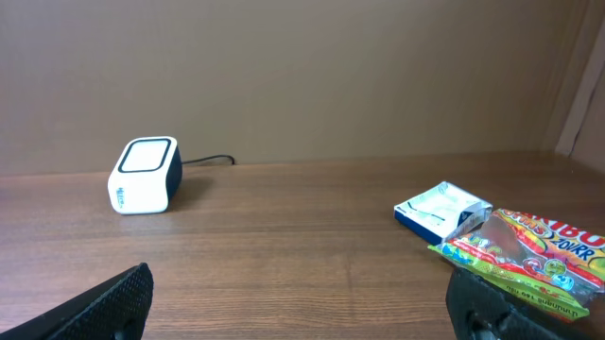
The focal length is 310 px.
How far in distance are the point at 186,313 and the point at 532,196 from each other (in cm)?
52.4

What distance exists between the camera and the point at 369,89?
58.4 cm

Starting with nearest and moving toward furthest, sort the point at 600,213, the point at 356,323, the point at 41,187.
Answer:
1. the point at 356,323
2. the point at 600,213
3. the point at 41,187

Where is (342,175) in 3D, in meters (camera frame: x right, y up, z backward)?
(0.081, -0.012, -0.578)

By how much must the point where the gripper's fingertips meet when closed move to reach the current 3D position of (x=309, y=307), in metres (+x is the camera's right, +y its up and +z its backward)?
(0.010, -0.106, -0.216)

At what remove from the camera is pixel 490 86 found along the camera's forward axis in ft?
1.919

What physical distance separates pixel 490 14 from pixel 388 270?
0.486m

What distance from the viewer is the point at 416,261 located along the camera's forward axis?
1.191 feet

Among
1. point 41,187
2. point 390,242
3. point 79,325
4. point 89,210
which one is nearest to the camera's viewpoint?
point 79,325

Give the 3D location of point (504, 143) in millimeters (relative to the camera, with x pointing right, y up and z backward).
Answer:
(429, 54, -637)

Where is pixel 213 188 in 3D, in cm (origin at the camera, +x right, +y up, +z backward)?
(-15.6, -3.5, -55.4)

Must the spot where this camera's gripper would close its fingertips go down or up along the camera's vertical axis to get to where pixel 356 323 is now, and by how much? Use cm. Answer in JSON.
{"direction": "down", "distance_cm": 11.3}

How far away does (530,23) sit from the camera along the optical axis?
1.767ft

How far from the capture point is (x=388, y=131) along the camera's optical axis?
62.1cm

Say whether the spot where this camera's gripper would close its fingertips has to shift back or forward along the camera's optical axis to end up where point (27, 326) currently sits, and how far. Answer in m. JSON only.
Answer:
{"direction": "back", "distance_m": 0.036}

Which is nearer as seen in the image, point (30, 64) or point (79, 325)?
point (79, 325)

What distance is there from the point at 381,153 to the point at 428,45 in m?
0.220

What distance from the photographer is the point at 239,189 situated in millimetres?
546

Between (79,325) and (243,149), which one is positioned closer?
(79,325)

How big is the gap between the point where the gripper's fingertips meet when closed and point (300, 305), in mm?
243

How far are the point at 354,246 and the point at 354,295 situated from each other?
3.06 inches

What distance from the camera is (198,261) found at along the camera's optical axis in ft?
1.248

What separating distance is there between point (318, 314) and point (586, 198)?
1.531 ft

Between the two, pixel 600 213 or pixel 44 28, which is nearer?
pixel 600 213

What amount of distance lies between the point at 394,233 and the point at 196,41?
461mm

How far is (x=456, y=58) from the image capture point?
1.844 ft

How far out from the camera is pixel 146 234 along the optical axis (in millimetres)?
435
